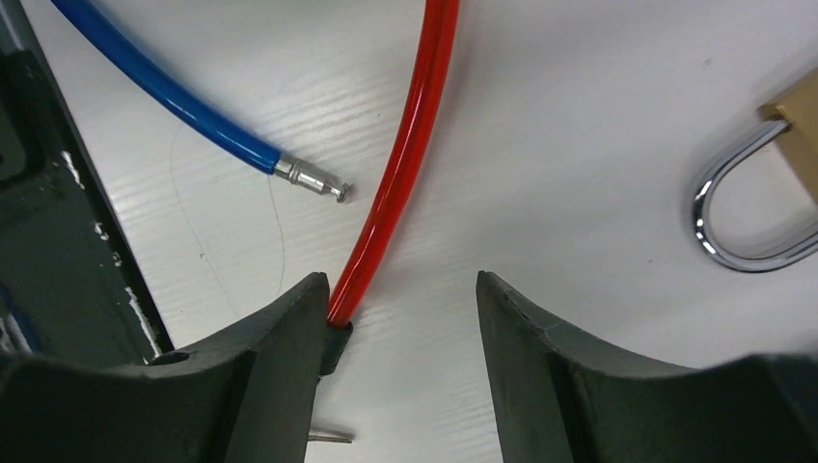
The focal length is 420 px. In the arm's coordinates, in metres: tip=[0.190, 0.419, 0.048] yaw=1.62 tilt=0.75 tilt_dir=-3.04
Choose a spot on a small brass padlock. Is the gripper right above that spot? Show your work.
Small brass padlock: pixel (788, 125)
Where the gripper would land: (407, 258)
Gap right in the picture ~ 0.146 m
Gap up in the picture ~ 0.057 m
Picture right, in the arm's axes = (cos(yaw), sin(yaw)) = (cos(1.62), sin(1.62)) = (-0.049, 0.999)
Picture up, in the arm's axes = (-sin(yaw), cos(yaw)) = (-0.999, -0.049)
Move = gap right * picture right + gap up * picture up = 0.146 * (-0.049, 0.999) + 0.057 * (-0.999, -0.049) = (-0.064, 0.143) m
Goal = tip + move = (0.190, 0.419) + (-0.064, 0.143) = (0.126, 0.562) m
Length of the move = sqrt((-0.064)**2 + 0.143**2) = 0.157 m
Lined up (within 0.02 m)? 0.157 >= 0.02, so no
